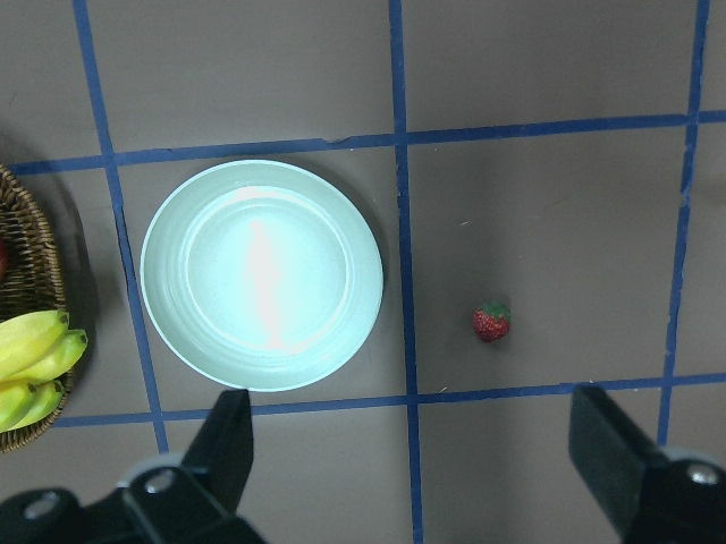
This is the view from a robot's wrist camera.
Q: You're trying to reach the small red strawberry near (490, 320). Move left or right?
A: Right
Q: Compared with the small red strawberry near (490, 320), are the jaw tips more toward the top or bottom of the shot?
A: Bottom
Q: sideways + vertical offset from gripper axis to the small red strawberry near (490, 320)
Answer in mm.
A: Right: 82 mm, down: 63 mm
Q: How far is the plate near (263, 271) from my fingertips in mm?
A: 313 mm
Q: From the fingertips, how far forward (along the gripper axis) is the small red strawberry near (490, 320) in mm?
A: 284 mm
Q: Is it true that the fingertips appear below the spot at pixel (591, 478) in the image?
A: No
